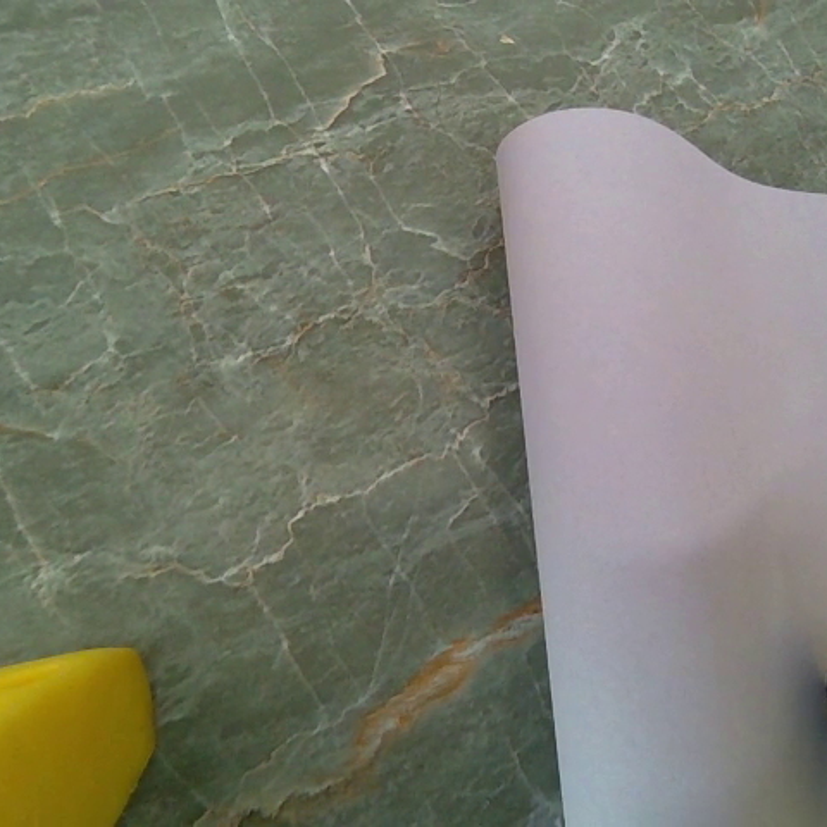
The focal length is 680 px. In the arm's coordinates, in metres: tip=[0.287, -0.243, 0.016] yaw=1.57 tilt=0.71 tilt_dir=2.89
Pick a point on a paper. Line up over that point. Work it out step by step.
Paper: pixel (762, 457)
Spot straight below the gripper: (483, 659)
Gap right in the image ~ 0.039 m
Gap up in the image ~ 0.029 m
Image right, in the arm's axes = (cos(yaw), sin(yaw)) = (cos(1.57), sin(1.57)) = (0.001, 1.000)
Image up, in the arm's axes = (-sin(yaw), cos(yaw)) = (-1.000, 0.001)
Move = gap right * image right + gap up * image up = 0.039 * (0.001, 1.000) + 0.029 * (-1.000, 0.001) = (-0.029, 0.039) m
New position = tip + move = (0.287, -0.243) + (-0.029, 0.039) = (0.258, -0.204) m
Distance to move = sqrt((-0.029)**2 + 0.039**2) = 0.049 m
Lined up already (within 0.02 m)? 0.049 >= 0.02, so no
